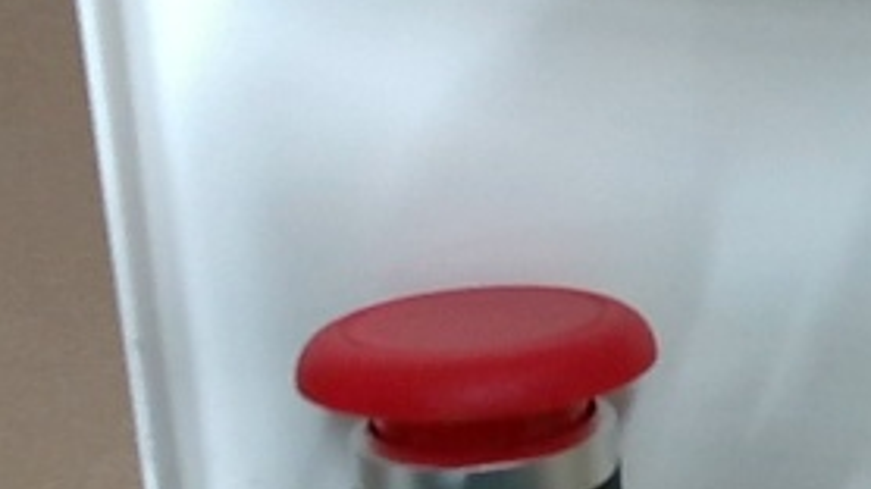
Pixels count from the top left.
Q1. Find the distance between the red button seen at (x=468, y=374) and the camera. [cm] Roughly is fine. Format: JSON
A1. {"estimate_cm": 13}

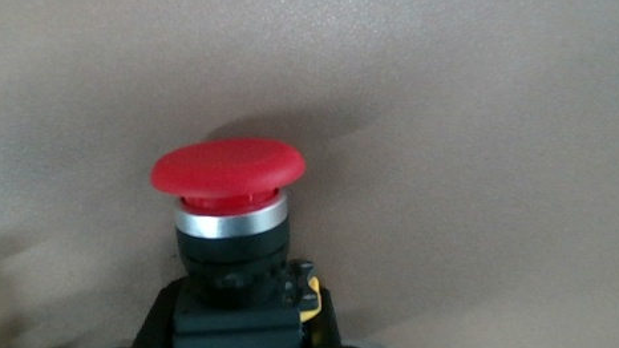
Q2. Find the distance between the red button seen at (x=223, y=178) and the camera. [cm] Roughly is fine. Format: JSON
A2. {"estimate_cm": 13}

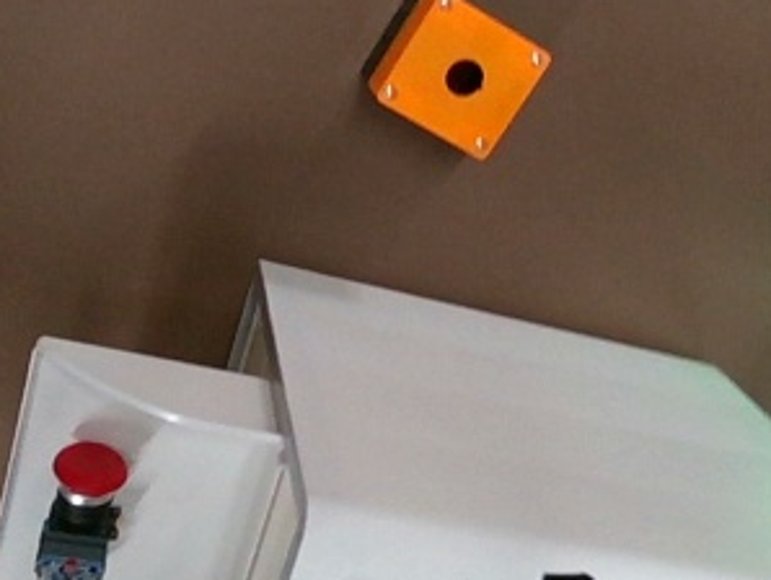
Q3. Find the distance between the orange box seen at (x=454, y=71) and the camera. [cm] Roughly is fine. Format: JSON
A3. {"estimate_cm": 58}

